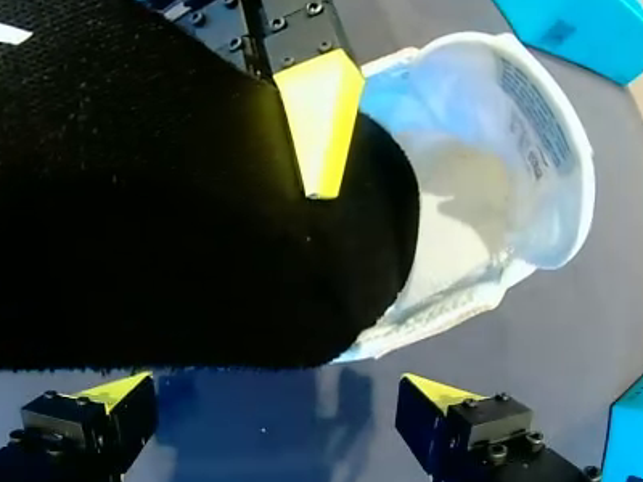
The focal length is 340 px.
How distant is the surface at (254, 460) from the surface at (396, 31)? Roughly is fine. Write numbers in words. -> Fourteen inches.
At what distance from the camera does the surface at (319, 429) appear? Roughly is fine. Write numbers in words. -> Seven inches.
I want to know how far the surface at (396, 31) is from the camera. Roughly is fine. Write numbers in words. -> Ten inches.
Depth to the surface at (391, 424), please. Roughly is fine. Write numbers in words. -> Seven inches.
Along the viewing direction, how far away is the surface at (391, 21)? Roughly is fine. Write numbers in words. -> Ten inches.
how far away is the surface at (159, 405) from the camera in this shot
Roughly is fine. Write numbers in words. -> Seven inches.
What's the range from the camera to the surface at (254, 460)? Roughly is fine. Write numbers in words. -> Seven inches.
